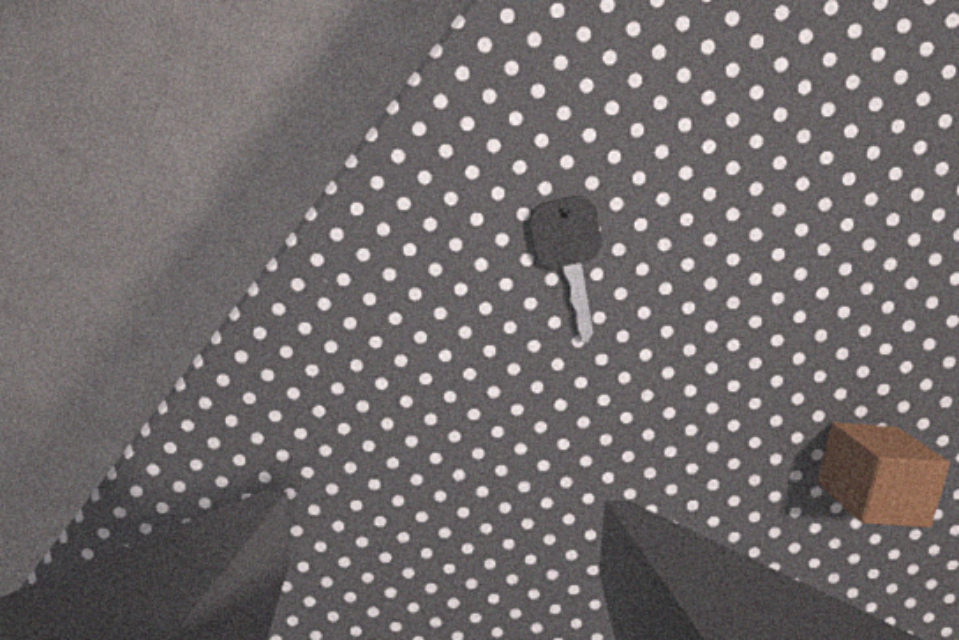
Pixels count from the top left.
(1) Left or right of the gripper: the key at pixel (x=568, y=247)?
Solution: right
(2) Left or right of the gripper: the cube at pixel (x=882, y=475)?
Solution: right
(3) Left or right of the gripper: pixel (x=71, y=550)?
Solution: left
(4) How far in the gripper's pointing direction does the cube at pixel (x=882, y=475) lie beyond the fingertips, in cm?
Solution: around 9.9cm
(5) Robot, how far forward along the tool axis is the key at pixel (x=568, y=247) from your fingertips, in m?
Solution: around 0.114m
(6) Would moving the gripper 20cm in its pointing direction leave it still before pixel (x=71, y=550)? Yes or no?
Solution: no
